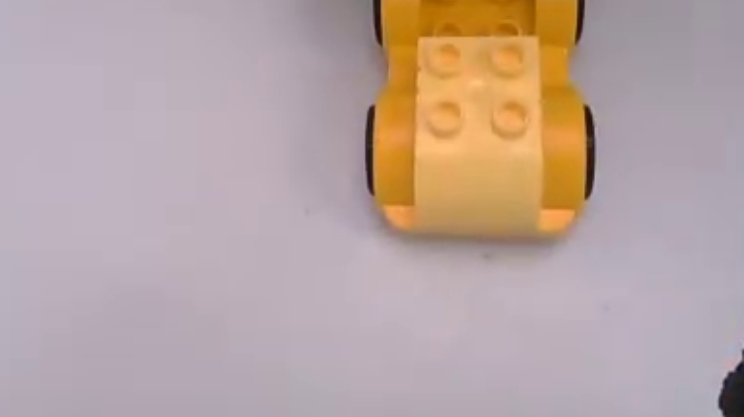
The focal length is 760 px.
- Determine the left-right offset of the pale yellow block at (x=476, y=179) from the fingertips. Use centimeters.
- Right 3.5 cm
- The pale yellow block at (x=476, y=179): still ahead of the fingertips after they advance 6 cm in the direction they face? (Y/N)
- Y
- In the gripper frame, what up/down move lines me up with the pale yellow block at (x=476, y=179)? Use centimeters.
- Down 2.6 cm
